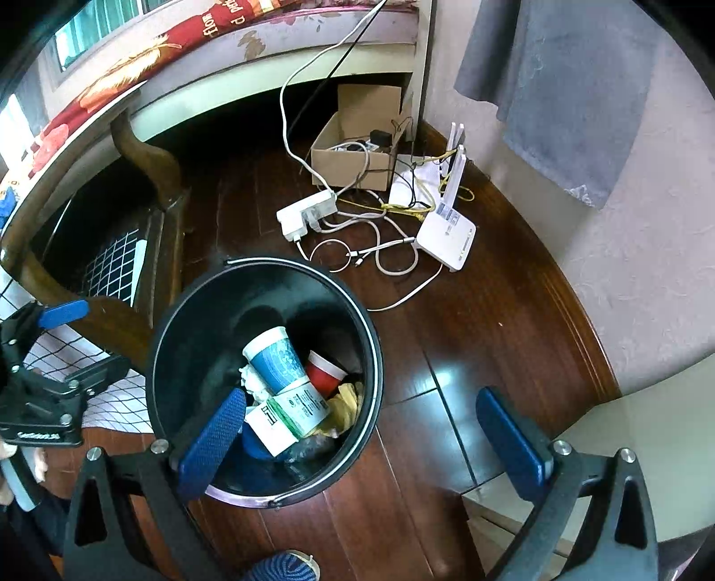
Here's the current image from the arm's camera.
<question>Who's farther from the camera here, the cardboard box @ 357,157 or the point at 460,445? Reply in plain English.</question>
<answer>Between the cardboard box @ 357,157 and the point at 460,445, the one lying at greater depth is the cardboard box @ 357,157.</answer>
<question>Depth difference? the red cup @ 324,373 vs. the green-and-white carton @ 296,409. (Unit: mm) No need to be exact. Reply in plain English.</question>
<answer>Seen from the camera, the red cup @ 324,373 lies further off than the green-and-white carton @ 296,409 by about 90 millimeters.</answer>
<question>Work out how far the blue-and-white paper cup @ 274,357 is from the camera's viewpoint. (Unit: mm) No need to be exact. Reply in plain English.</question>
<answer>From where the picture was taken, the blue-and-white paper cup @ 274,357 is about 343 millimeters away.</answer>
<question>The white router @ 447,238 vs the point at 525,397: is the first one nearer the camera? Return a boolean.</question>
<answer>False</answer>
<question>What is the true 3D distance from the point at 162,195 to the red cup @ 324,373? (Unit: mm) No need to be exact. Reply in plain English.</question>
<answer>A straight line from the point at 162,195 to the red cup @ 324,373 would be 604 millimeters long.</answer>
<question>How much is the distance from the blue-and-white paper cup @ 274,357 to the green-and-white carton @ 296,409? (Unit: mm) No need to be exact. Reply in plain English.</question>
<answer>Going straight from the blue-and-white paper cup @ 274,357 to the green-and-white carton @ 296,409 covers 78 millimeters.</answer>
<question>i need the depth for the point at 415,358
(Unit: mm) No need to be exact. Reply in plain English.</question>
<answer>In camera coordinates, the point at 415,358 has a depth of 464 millimeters.</answer>
